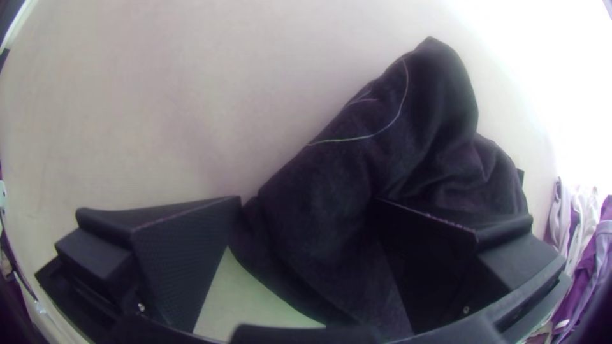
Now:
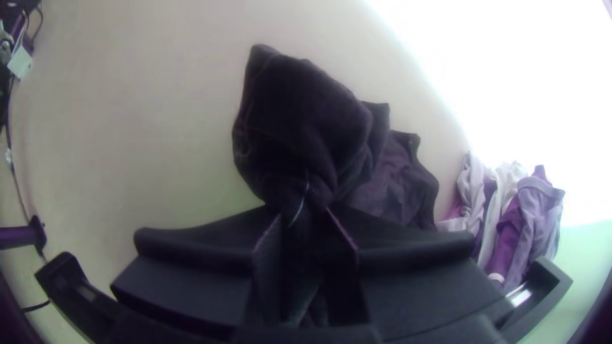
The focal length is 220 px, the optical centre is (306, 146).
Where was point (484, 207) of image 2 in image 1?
[568, 245]
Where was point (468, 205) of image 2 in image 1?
[557, 245]
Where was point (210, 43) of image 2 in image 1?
[261, 145]
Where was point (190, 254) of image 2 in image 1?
on the gripper
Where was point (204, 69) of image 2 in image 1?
hidden
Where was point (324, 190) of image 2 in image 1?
moved
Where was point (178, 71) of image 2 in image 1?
hidden
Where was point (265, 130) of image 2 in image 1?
moved
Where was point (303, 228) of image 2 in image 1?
moved
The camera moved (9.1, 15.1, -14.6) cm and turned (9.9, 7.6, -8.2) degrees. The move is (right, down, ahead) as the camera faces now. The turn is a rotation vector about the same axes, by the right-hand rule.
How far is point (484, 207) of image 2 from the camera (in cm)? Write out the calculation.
Match in image 1: (568, 245)
Lens distortion: too large to triangulate
Depth ≈ 28.3 cm
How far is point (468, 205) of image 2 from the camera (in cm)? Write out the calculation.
Match in image 1: (557, 245)
Lens distortion: too large to triangulate
Depth ≈ 30.5 cm
